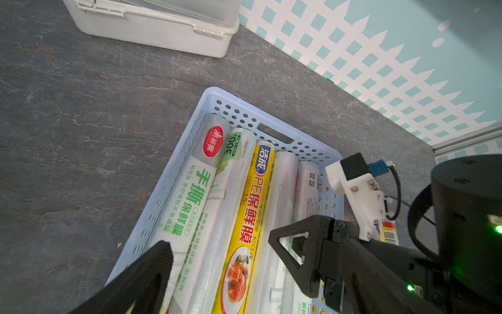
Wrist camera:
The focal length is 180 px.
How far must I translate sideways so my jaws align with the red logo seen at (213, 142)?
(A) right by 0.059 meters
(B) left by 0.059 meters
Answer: B
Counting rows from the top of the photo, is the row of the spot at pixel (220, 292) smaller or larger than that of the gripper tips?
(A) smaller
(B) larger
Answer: B
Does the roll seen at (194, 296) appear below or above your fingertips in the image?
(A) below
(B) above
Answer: A
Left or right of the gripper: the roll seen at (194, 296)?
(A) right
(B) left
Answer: B
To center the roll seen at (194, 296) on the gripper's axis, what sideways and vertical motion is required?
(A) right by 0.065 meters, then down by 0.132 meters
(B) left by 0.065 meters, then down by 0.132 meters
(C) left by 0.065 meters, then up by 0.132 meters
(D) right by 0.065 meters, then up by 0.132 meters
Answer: B
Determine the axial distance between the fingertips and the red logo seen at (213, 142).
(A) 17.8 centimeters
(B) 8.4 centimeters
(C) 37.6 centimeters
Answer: A
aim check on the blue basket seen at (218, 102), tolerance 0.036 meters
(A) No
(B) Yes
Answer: A
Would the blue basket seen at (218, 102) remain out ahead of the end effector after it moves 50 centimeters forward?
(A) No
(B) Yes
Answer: A
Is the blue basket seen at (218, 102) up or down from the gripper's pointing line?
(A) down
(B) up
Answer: B
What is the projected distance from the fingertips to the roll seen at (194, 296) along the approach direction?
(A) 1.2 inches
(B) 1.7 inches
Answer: B
